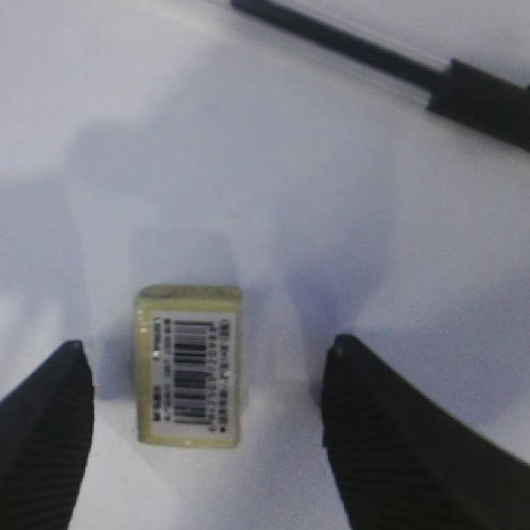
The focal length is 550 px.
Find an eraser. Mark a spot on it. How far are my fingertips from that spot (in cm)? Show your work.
Where the fingertips would meet: at (204, 355), depth ≈ 12.1 cm
Eraser: at (188, 378), depth ≈ 11.3 cm
Ahead = object depth - fingertip depth = 11.3 - 12.1 = -0.8 cm
Right of the fingertips ≈ -0.3 cm
Down from the fingertips ≈ 0.3 cm
Straight-line distance = sqrt(ahead^2 + right^2 + down^2) = sqrt((-0.8)^2 + (-0.3)^2 + 0.3^2) = 0.9 cm
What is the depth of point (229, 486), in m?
0.130
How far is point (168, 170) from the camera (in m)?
0.119
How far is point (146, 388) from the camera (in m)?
0.115
